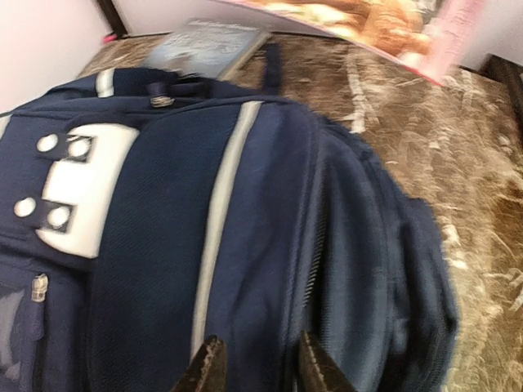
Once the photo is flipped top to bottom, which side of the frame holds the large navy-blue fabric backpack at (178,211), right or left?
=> Left
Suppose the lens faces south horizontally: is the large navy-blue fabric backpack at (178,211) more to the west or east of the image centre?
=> East
